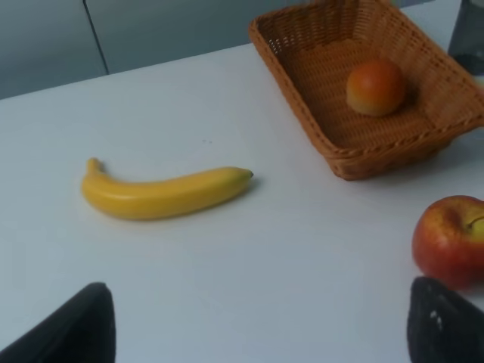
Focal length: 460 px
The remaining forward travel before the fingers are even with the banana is 12.8 inches.
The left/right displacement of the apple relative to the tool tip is 6.5 inches right.
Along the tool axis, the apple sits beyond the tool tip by 9.0 inches.
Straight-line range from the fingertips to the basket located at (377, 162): 14.5 inches.
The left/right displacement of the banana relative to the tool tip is 3.4 inches left.
